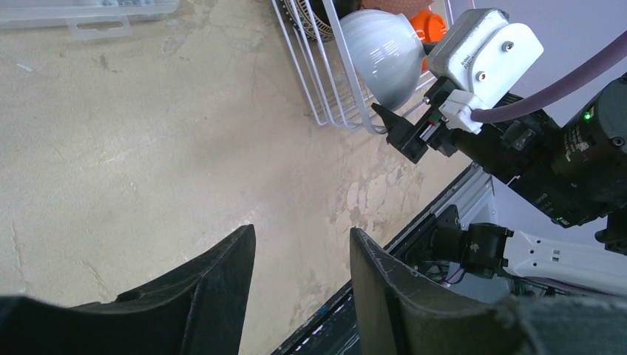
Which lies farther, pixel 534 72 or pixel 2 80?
pixel 534 72

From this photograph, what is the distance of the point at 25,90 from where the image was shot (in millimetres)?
246

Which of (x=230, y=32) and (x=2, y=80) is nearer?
(x=2, y=80)

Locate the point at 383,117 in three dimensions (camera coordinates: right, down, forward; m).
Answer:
(0.064, -0.060, 0.311)

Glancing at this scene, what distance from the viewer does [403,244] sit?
1.863 ft

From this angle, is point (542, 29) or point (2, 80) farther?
point (542, 29)

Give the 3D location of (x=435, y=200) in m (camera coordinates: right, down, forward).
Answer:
(0.238, 0.045, 0.646)

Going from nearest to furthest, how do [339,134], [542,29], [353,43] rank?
[353,43]
[339,134]
[542,29]

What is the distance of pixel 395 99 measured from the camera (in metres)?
0.331

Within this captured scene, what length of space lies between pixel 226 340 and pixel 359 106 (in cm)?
26.6

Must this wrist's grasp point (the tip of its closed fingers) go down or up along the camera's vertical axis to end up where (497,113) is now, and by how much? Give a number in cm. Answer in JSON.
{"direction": "up", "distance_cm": 6.0}

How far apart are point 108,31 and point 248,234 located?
0.857ft

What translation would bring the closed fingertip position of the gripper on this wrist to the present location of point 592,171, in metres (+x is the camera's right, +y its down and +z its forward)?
(0.171, -0.029, 0.039)

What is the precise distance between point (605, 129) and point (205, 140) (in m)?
0.322

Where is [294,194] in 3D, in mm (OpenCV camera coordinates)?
(-30, 21, 417)

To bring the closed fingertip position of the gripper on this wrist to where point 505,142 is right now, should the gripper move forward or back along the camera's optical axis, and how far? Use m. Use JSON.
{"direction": "forward", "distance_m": 0.084}

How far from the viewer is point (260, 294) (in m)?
0.388

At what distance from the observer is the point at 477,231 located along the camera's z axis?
54.1 centimetres

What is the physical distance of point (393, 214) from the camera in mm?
557

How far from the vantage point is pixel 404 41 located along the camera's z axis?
31.8cm

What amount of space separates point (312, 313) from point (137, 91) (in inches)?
13.70

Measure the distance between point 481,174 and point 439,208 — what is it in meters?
0.204

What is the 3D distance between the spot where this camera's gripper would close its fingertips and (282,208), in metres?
0.261

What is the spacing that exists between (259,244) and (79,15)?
0.899 ft

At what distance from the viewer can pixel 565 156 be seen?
0.201 metres

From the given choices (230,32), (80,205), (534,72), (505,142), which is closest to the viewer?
(505,142)

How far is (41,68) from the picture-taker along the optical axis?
0.826ft
